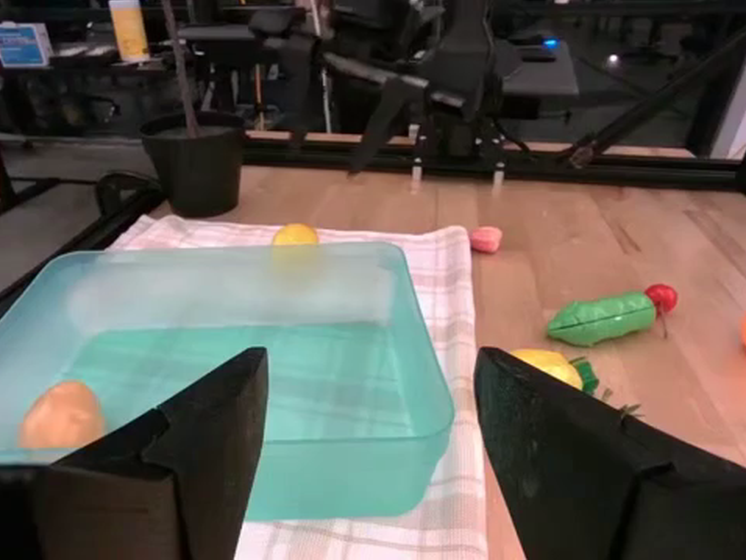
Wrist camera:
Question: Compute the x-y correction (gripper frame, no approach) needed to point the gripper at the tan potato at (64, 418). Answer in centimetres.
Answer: 15.0cm left / 10.3cm down

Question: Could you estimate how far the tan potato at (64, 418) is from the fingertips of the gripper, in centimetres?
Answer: 22.4cm

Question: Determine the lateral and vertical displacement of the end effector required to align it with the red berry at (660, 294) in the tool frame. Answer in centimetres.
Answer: 25.3cm right / 8.7cm down

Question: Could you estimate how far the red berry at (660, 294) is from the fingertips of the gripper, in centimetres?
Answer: 38.4cm

